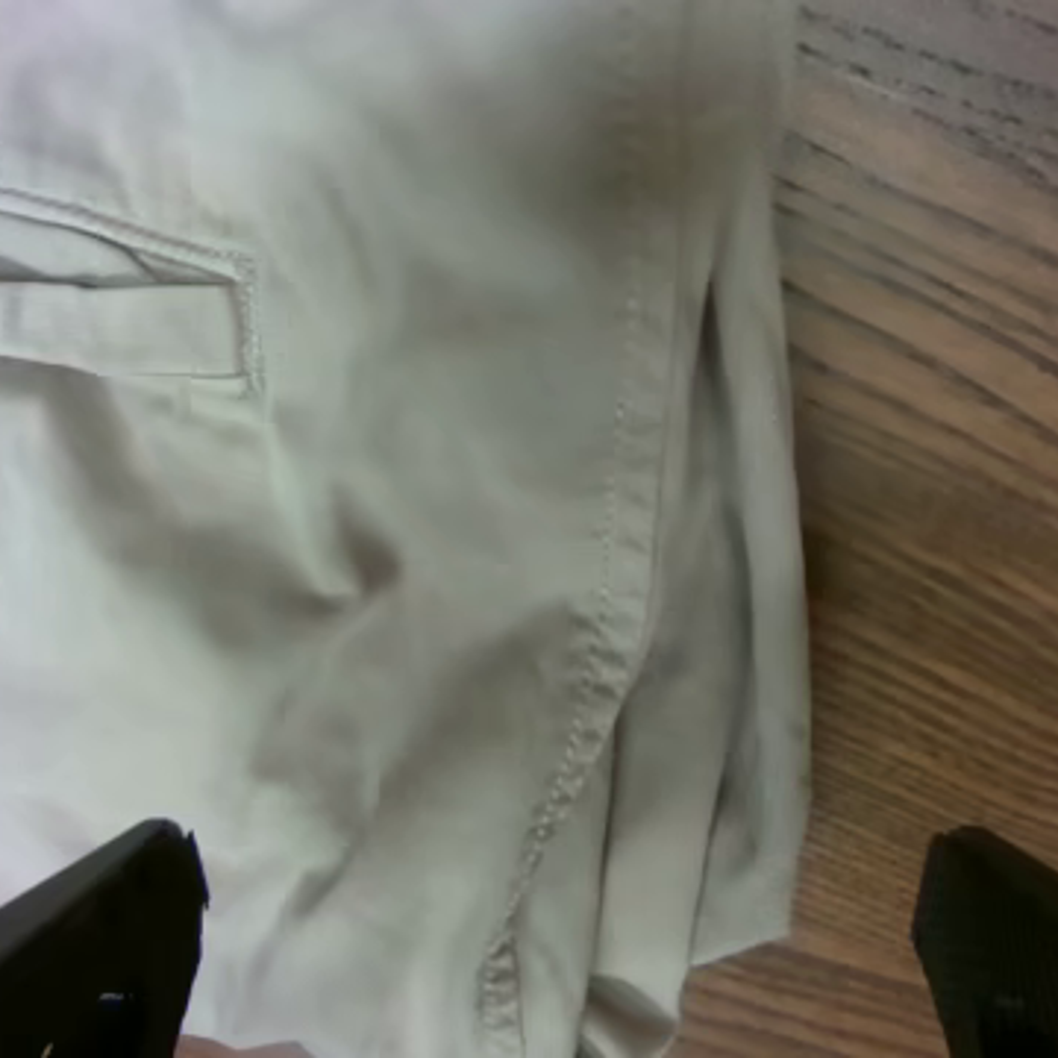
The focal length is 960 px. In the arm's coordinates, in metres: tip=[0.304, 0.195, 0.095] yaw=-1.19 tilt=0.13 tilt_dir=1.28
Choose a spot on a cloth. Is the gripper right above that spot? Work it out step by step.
Cloth: at (210, 480)
Going straight down, the gripper lands at: (610, 545)
Error right in the picture: about -0.081 m
Error up in the picture: about 0.007 m
Picture right, in the arm's axes = (cos(yaw), sin(yaw)) = (cos(-1.19), sin(-1.19)) = (0.372, -0.928)
Picture up, in the arm's axes = (-sin(yaw), cos(yaw)) = (0.928, 0.372)
Move = error right * picture right + error up * picture up = -0.081 * (0.372, -0.928) + 0.007 * (0.928, 0.372) = (-0.024, 0.078) m
New position = tip + move = (0.304, 0.195) + (-0.024, 0.078) = (0.280, 0.273) m
Length of the move = sqrt((-0.024)^2 + 0.078^2) = 0.082 m
Lined up (within 0.02 m)? 0.082 >= 0.02, so no
